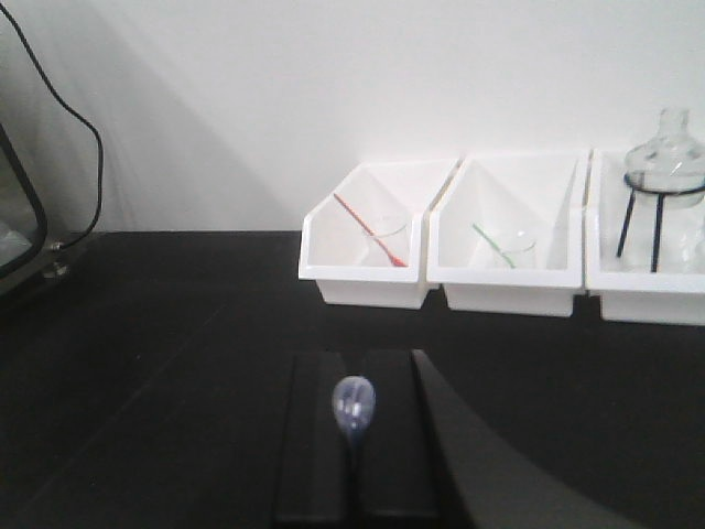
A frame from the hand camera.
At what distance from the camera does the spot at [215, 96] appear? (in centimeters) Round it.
86
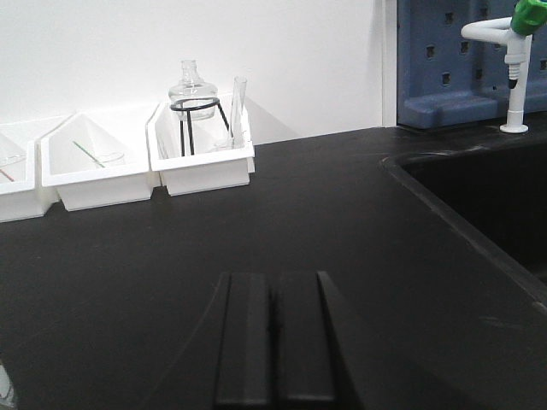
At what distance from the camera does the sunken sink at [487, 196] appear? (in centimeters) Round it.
60
